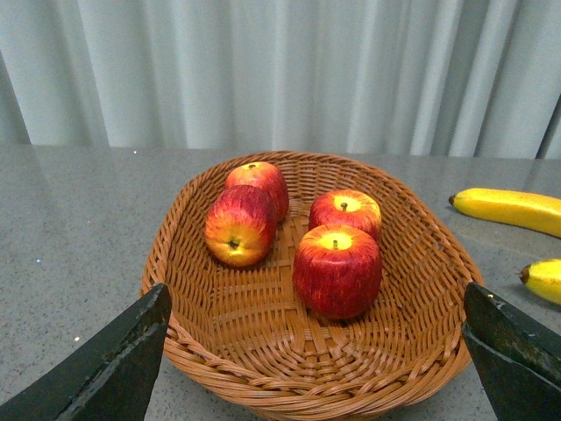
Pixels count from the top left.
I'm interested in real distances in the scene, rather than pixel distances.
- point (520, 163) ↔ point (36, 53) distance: 34.1 inches.
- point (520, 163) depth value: 24.7 inches.
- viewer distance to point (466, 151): 25.6 inches.
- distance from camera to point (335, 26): 22.6 inches.
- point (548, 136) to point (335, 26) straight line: 17.2 inches.
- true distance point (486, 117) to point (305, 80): 13.6 inches.
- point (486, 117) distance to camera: 25.3 inches.
